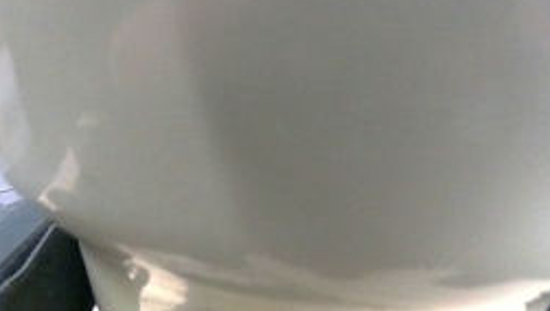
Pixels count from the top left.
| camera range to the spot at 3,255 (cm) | 6.9 |
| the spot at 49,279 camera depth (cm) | 7.4 |
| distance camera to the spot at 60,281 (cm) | 7.7 |
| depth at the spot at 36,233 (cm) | 7.4 |
